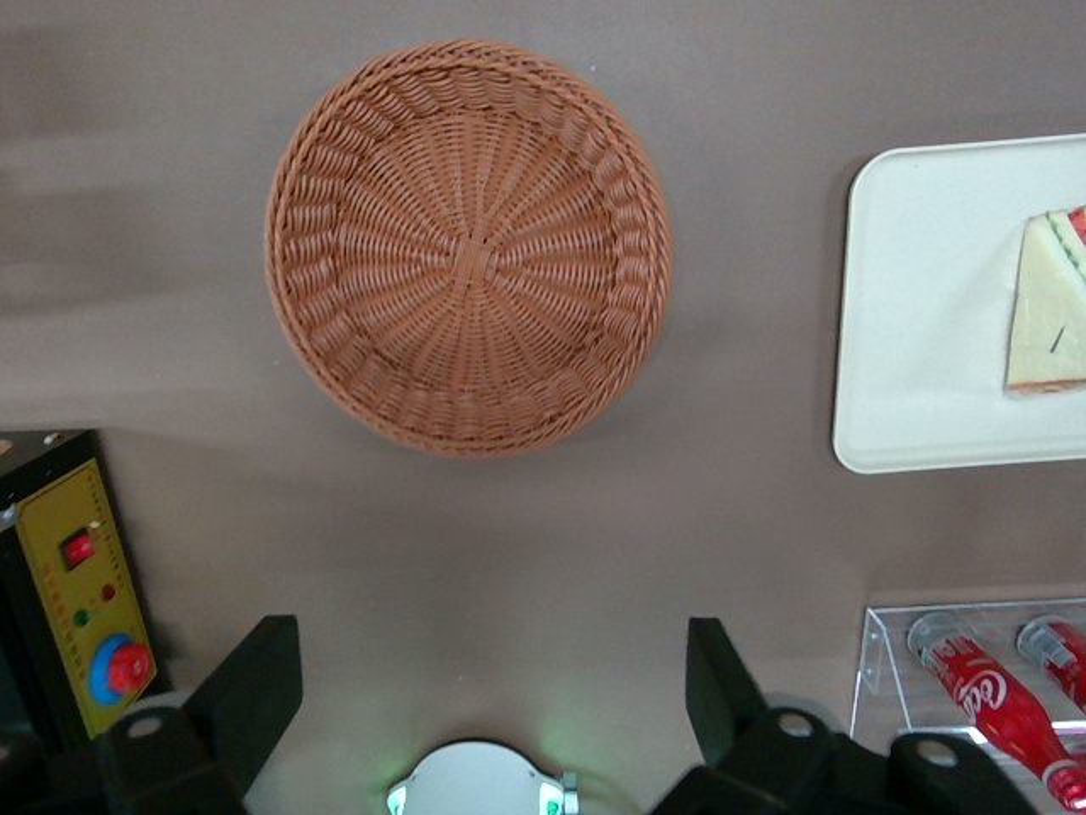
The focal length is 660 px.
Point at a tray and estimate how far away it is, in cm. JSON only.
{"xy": [927, 306], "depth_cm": 53.4}
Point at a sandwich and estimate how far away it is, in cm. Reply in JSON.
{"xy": [1049, 306], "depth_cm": 49.7}
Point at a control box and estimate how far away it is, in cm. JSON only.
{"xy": [77, 586], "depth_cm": 54.3}
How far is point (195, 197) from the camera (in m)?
0.51
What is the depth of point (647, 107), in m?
0.49
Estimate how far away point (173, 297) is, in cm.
53.6
